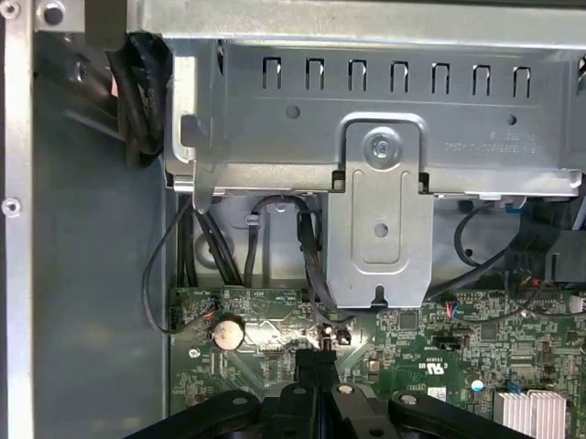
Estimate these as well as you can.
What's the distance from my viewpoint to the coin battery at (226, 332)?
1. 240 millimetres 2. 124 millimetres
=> 1
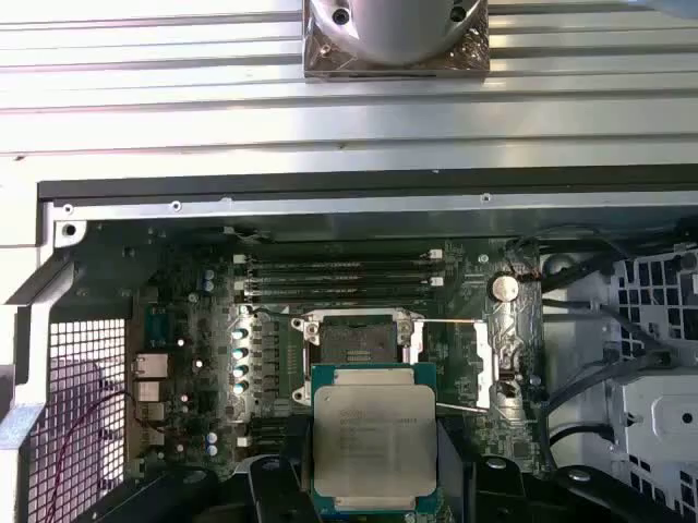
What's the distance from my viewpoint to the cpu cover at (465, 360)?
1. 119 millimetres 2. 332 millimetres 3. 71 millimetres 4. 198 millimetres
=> 2
